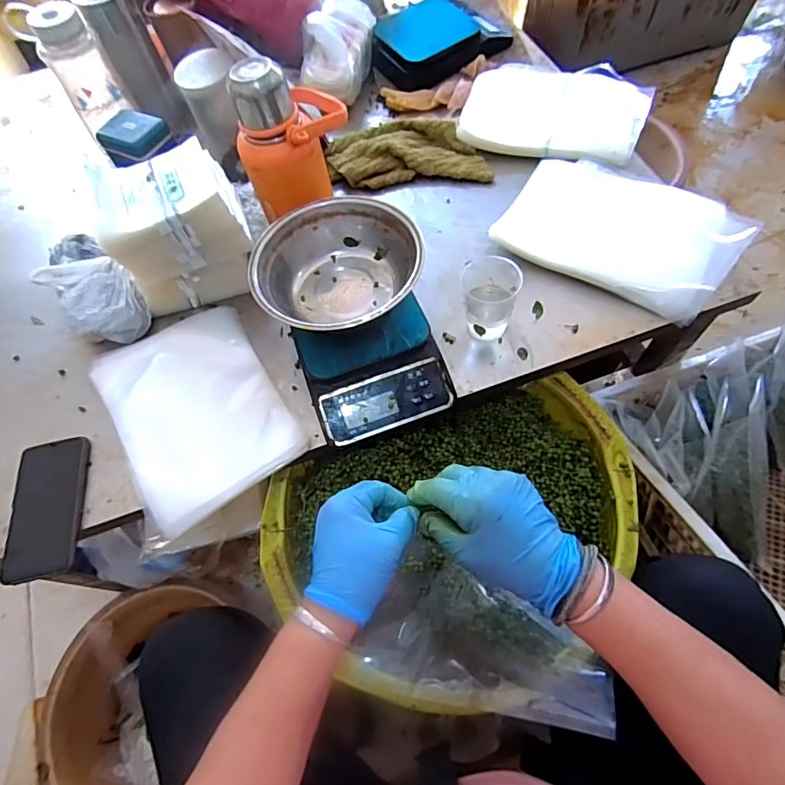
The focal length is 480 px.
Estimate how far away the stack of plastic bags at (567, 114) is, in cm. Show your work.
Edges: (465, 103), (645, 125)
True span ~ 28.0 cm
Apparent span = sqrt((645 - 465)**2 + (125 - 103)**2) = 181 px
Depth = focal length * true span / apparent span = 480 * 28.0 / 181 = 74.3 cm
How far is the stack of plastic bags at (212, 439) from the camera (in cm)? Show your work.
Edges: (146, 337), (238, 497)
True span ~ 22.1 cm
Apparent span = sqrt((238 - 146)**2 + (497 - 337)**2) = 185 px
Depth = focal length * true span / apparent span = 480 * 22.1 / 185 = 57.3 cm
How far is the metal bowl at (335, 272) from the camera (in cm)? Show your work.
Edges: (248, 263), (423, 263)
True span ~ 20.1 cm
Apparent span = 423 - 248 = 175 px
Depth = focal length * true span / apparent span = 480 * 20.1 / 175 = 55.1 cm
